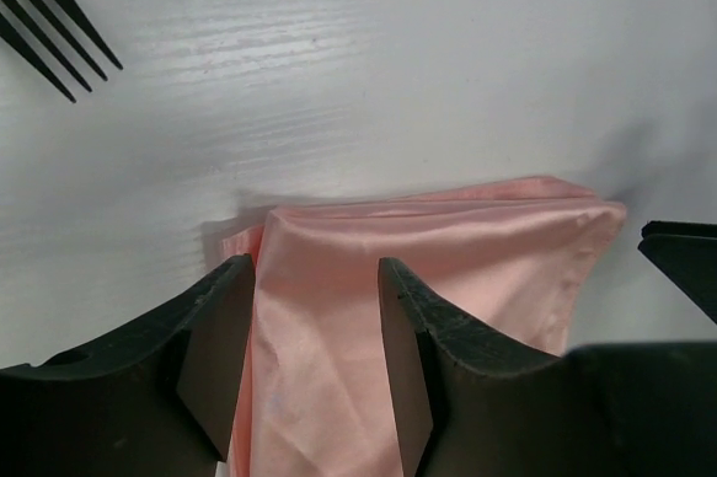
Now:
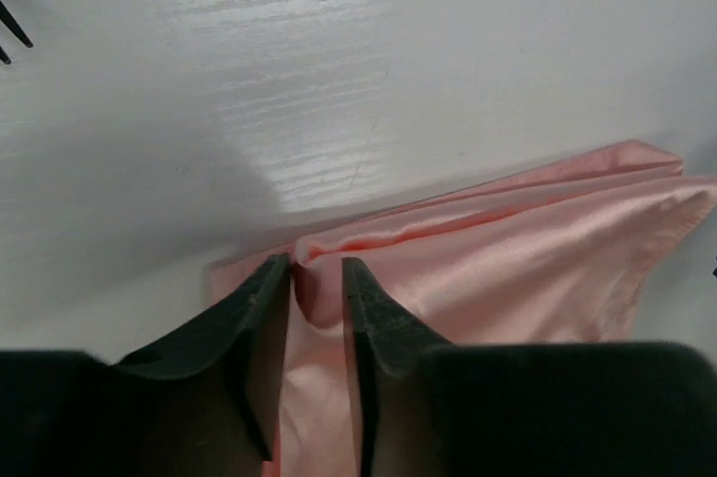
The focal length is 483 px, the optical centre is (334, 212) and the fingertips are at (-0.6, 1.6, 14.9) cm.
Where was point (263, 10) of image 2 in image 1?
[273, 48]
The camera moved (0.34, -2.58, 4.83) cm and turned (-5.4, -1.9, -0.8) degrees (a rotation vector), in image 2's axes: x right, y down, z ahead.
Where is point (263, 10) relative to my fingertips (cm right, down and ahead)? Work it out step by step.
Match in image 1: (273, 48)
Lens distortion: small
With the camera's turn undone = (273, 48) rotated by (5.4, 1.9, 0.8) degrees = (290, -5)
Shift in x = 290 - 263 = 27 px
Pixels from centre = 290 - 334 = -44 px
Depth = (focal length * move right - pixels from centre * move ahead) / shift = (483 * 0.34 - (-44) * 4.83) / 27 = (164.22 - (-212.52)) / 27 = 376.74 / 27 = 14.0 cm
Right of the camera = (x - centre x) * depth / focal length = (263 - 334) * 14.0 / 483 = -2.1 cm
Down from the camera = (y - centre y) * depth / focal length = (10 - 212) * 14.0 / 483 = -5.9 cm
From the fingertips = (right, down, depth) - fingertips = (-2.1, -5.9, 14.0) - (-0.6, 1.6, 14.9) = (-1.5, -7.5, -0.9) cm
Between the fingers? no
